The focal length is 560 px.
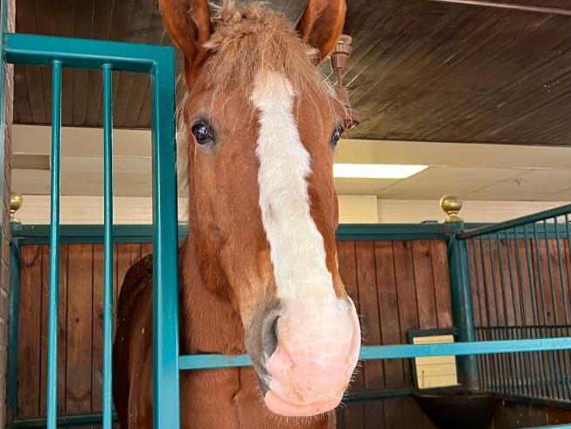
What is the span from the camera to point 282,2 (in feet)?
10.4

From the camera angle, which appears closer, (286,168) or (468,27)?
(286,168)

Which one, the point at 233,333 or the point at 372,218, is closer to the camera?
the point at 233,333

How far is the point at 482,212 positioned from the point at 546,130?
327 cm

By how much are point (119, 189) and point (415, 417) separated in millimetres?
5121

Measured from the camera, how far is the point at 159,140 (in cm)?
118

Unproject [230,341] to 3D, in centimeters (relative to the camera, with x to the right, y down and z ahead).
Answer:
(-13, 29, 129)

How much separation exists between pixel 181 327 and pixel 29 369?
5.97ft

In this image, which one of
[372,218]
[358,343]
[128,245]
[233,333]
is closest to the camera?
[358,343]

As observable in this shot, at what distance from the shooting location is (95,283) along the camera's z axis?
3.01 m

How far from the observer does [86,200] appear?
7.57 meters

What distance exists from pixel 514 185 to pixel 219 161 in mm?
7498

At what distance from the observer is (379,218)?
28.0ft

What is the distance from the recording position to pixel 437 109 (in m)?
5.22

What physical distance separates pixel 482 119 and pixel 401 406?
3353 mm

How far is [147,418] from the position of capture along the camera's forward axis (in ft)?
4.75

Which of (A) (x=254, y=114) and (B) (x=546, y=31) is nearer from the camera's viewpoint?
(A) (x=254, y=114)

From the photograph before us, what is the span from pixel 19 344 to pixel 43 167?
11.6ft

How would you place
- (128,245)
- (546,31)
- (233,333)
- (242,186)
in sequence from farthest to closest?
(546,31)
(128,245)
(233,333)
(242,186)

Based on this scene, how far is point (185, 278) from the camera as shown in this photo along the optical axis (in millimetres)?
1461

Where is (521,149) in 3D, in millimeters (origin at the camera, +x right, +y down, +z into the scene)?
(2785, -768, 6527)

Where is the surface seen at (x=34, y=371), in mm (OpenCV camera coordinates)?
(-1263, 790, 2829)

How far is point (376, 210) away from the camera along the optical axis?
839cm
